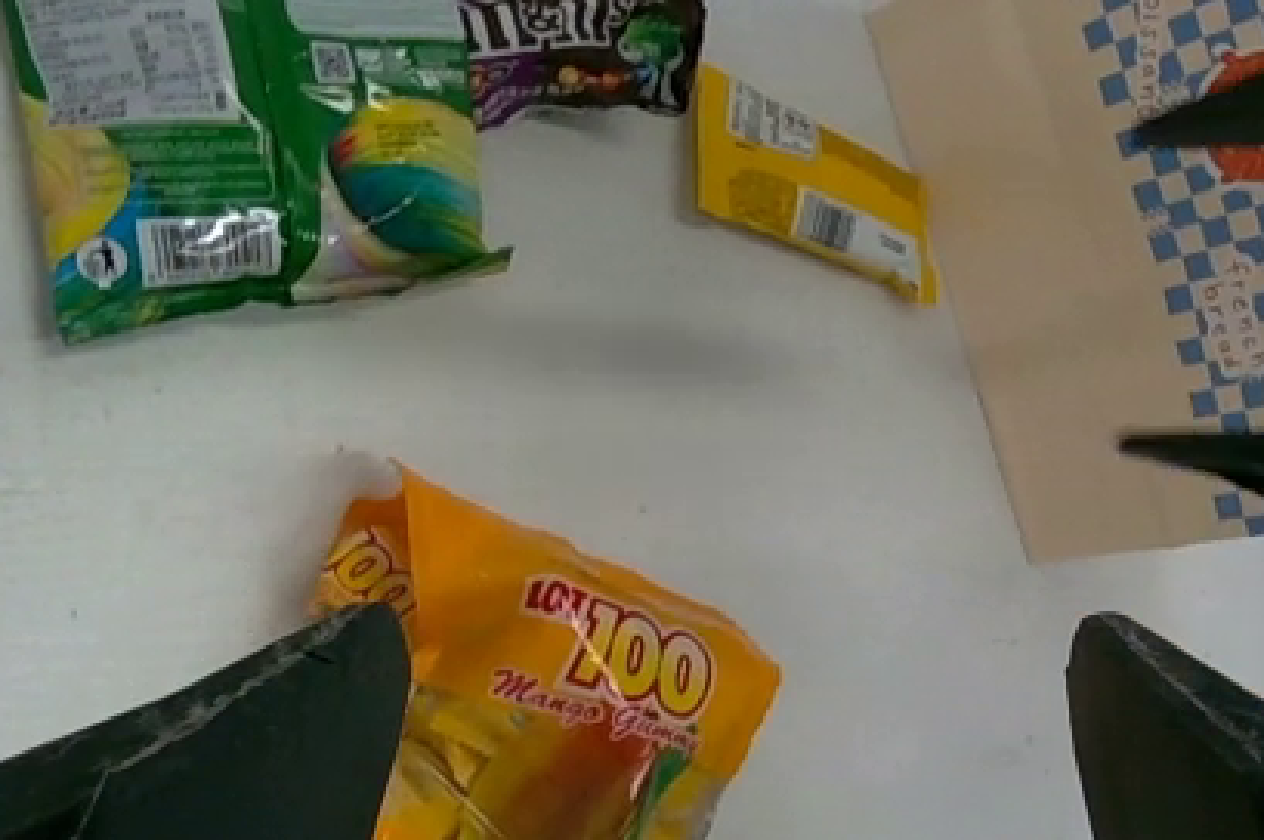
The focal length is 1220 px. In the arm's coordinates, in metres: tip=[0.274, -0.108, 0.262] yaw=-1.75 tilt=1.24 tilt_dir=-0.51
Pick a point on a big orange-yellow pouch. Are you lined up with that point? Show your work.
Big orange-yellow pouch: pixel (588, 705)
Going straight down, the gripper lands at: (121, 704)
Offset right in the image ≈ 0.102 m
Offset up in the image ≈ 0.002 m
Image right, in the arm's axes = (cos(yaw), sin(yaw)) = (cos(-1.75), sin(-1.75)) = (-0.178, -0.984)
Image up, in the arm's axes = (-sin(yaw), cos(yaw)) = (0.984, -0.178)
Move = offset right × image right + offset up × image up = 0.102 × (-0.178, -0.984) + 0.002 × (0.984, -0.178) = (-0.016, -0.101) m
Target = tip + move = (0.274, -0.108) + (-0.016, -0.101) = (0.258, -0.209) m
Distance to move = √((-0.016)² + (-0.101)²) = 0.102 m
Lined up (within 0.02 m)? 0.102 ≥ 0.02, so no
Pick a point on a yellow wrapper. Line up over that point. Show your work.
Yellow wrapper: pixel (792, 180)
Going straight down, the gripper lands at: (121, 704)
Offset right in the image ≈ 0.225 m
Offset up in the image ≈ 0.224 m
Image right, in the arm's axes = (cos(yaw), sin(yaw)) = (cos(-1.75), sin(-1.75)) = (-0.178, -0.984)
Image up, in the arm's axes = (-sin(yaw), cos(yaw)) = (0.984, -0.178)
Move = offset right × image right + offset up × image up = 0.225 × (-0.178, -0.984) + 0.224 × (0.984, -0.178) = (0.180, -0.261) m
Target = tip + move = (0.274, -0.108) + (0.180, -0.261) = (0.454, -0.369) m
Distance to move = √(0.180² + (-0.261)²) = 0.317 m
Already lined up (within 0.02 m)? 0.317 ≥ 0.02, so no
